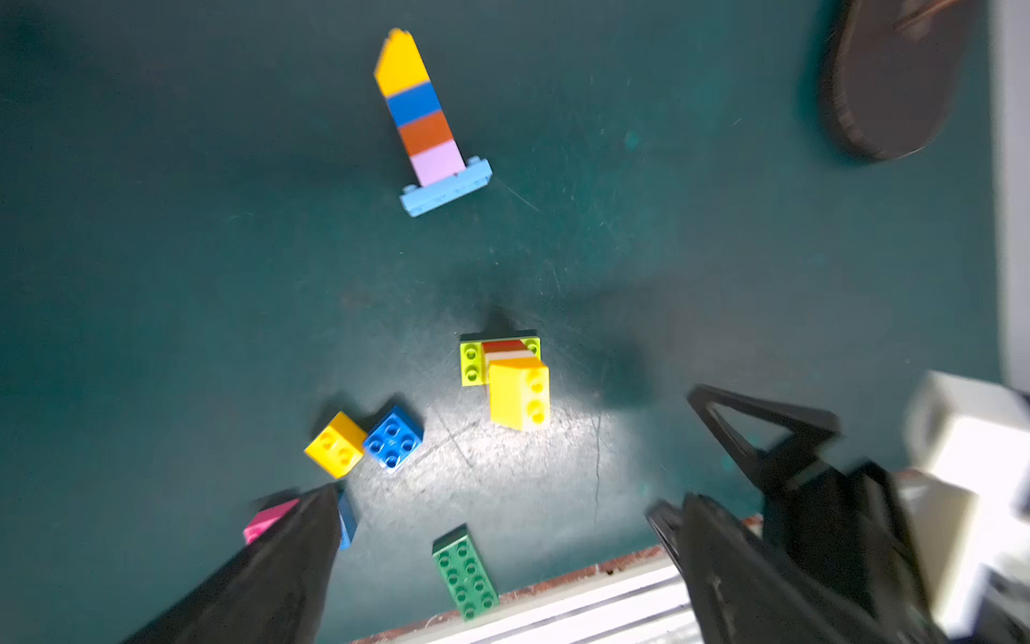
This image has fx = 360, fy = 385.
Q1. To get the small yellow lego brick at pixel <334, 450> more centred, should the arm rotate the camera a bit left?
A. no B. yes
A1. B

Q2. If the small yellow lego brick at pixel <334, 450> were knocked straight sideways toward the farther of the photo's left and right edges, which edge would it head for, right or left?
A. right B. left
A2. A

